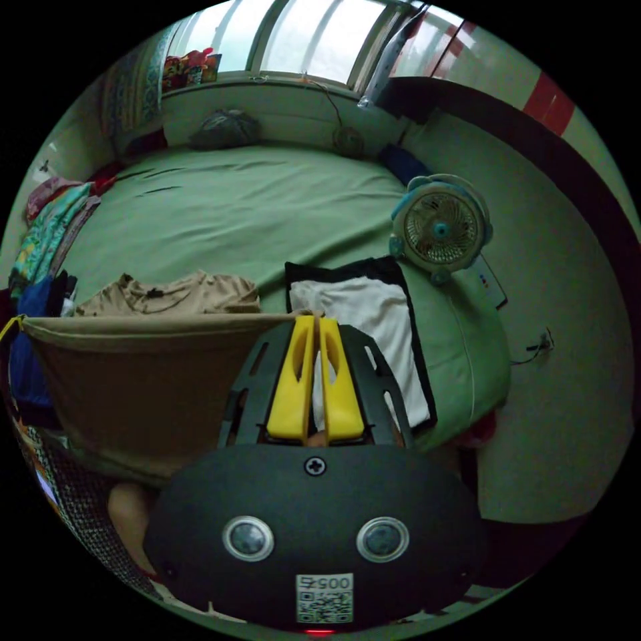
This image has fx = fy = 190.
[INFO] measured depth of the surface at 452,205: 0.390 m
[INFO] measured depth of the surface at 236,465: 0.044 m
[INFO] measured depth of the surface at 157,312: 0.304 m
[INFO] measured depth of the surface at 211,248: 0.406 m
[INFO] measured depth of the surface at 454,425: 0.397 m
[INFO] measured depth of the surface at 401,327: 0.397 m
